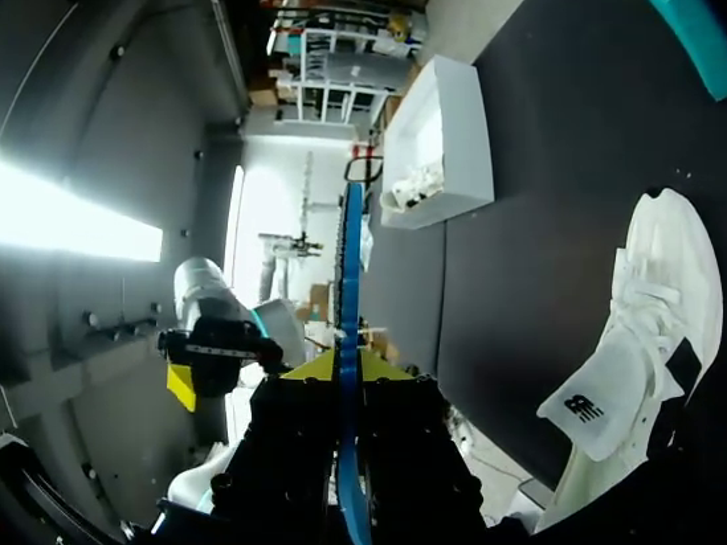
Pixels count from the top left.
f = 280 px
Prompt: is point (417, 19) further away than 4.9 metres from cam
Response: No.

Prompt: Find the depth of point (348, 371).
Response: It's about 0.10 metres away.

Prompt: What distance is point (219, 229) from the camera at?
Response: I'd say 4.34 metres.

